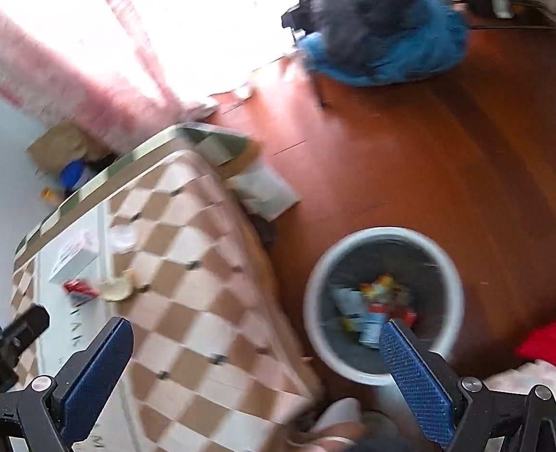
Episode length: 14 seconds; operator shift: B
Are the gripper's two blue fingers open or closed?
The two blue fingers are open, with a wide gap between them.
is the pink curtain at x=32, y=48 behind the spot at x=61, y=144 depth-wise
No.
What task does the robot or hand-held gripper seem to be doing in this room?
Tidying up, perhaps clearing rubbish
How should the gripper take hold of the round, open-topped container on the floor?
Grip its rim, keeping it level
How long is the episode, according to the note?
The episode is 14 seconds long.
